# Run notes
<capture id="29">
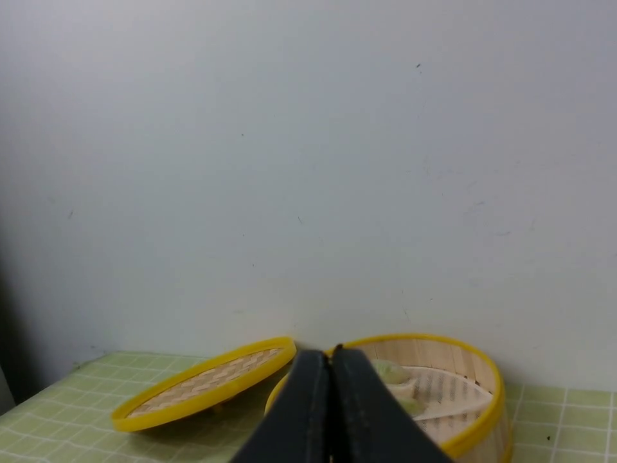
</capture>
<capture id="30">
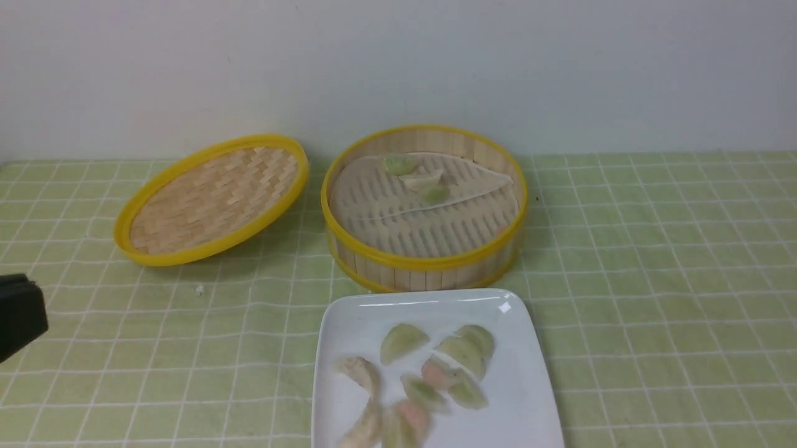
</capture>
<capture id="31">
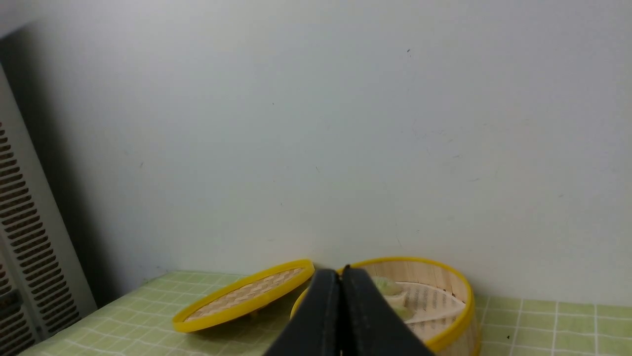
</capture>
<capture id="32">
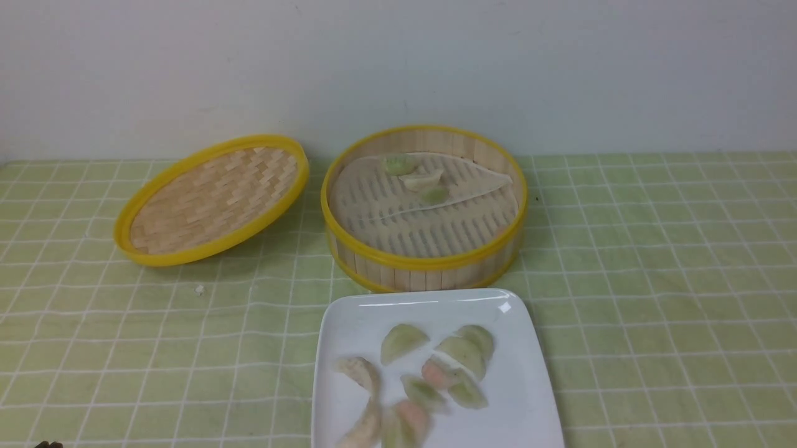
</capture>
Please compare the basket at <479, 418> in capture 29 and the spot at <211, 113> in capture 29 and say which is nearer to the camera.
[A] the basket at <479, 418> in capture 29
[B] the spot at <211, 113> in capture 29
[A]
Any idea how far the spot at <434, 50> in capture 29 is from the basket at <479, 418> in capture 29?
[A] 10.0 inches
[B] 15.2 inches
[B]
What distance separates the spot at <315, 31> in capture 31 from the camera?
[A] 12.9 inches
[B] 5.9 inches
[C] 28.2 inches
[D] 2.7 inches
[C]
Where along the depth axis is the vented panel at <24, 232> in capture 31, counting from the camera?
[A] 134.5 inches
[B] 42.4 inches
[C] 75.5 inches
[B]
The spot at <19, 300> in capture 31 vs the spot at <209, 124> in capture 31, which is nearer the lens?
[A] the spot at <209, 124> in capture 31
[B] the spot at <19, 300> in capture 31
[A]
